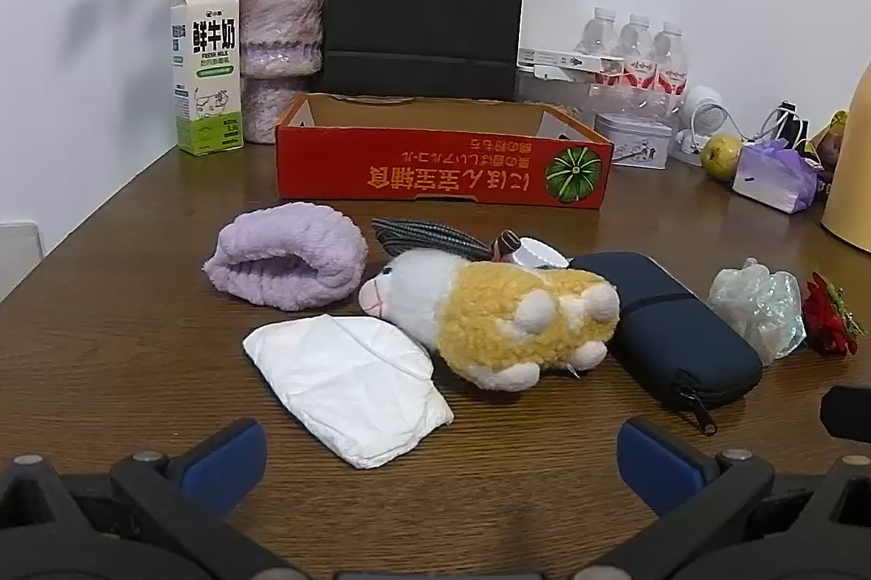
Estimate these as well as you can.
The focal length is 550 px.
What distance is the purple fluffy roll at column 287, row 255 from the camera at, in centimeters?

roughly 32.7 cm

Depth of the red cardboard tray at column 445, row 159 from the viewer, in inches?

roughly 19.5 in

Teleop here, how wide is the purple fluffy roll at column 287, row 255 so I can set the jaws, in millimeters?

roughly 65 mm

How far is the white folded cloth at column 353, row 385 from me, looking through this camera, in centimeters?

roughly 25.1 cm

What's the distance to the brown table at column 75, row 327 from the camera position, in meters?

roughly 0.285 m

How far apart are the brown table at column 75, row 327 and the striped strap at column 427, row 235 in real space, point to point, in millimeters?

roughly 225 mm

